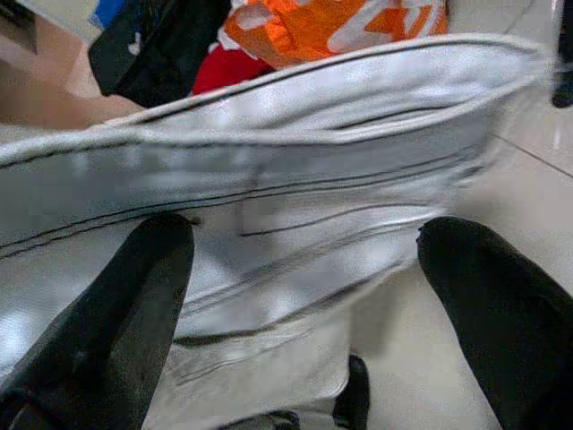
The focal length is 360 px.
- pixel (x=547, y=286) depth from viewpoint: 6.7cm
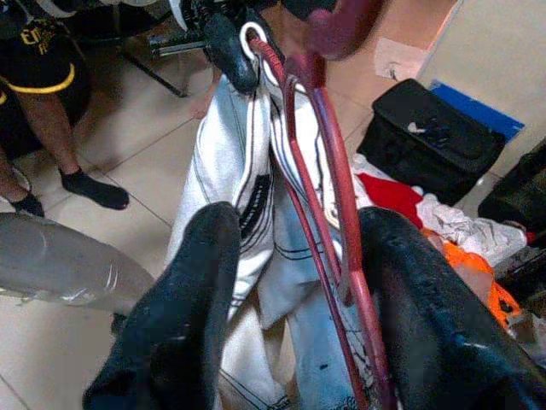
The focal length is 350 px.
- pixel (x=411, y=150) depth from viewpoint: 121.6cm
